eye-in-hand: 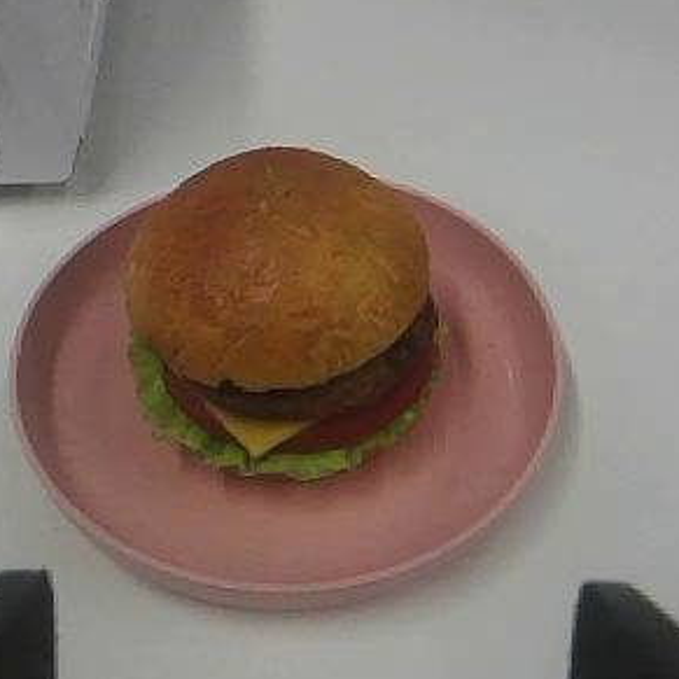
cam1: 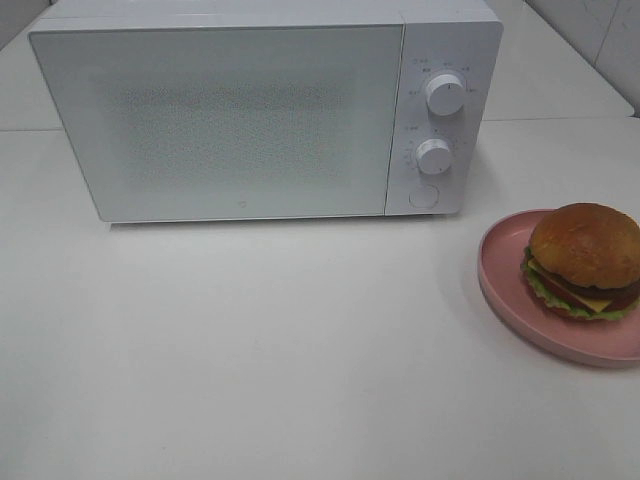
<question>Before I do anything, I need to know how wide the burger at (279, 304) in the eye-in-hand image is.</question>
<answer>10.9 cm.</answer>
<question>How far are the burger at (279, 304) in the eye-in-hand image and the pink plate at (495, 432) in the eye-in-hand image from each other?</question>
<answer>11.3 cm.</answer>
